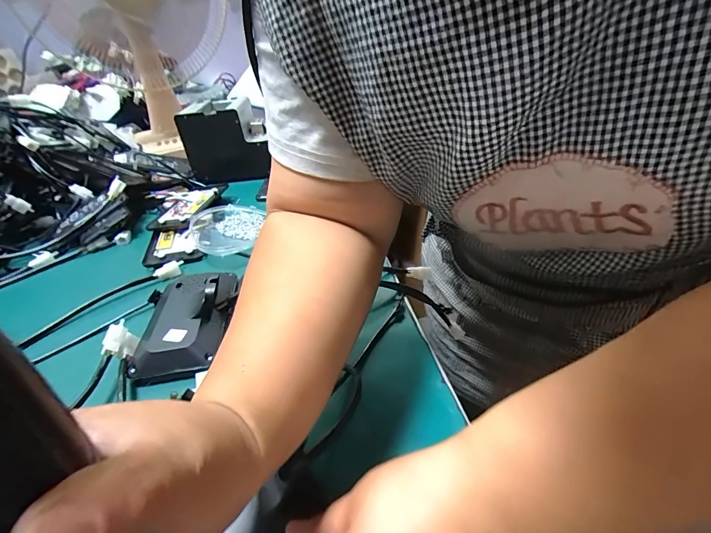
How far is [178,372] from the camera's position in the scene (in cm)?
35.3

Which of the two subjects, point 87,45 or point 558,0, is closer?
point 558,0

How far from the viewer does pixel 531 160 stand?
0.210 metres

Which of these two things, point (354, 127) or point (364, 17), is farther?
point (354, 127)

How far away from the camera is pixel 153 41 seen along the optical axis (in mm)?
974

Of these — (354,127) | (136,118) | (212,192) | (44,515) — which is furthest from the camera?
(136,118)

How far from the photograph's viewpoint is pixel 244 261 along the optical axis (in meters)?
0.546

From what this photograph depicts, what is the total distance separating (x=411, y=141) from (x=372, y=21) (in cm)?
6.9

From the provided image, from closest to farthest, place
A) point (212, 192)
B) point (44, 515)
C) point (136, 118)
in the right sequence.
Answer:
1. point (44, 515)
2. point (212, 192)
3. point (136, 118)

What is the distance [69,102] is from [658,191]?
1.249 meters

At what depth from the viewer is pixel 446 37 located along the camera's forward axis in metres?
0.171

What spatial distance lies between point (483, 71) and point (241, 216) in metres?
0.516

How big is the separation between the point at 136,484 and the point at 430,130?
209 mm

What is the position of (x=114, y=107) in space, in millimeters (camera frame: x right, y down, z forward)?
(-682, -450, 1029)

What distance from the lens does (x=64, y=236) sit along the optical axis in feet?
1.983

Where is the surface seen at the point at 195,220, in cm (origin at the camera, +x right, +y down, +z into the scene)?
(-25.8, -7.4, 58.7)

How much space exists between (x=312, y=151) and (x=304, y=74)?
51mm

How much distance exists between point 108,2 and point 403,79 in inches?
31.27

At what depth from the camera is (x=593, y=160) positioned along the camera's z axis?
0.196 meters

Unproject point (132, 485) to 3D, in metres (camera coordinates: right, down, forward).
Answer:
(-0.062, 0.061, 0.101)

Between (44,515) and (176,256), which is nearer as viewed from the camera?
(44,515)

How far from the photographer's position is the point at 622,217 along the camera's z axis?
0.688 feet

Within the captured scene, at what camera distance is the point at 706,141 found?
164 millimetres
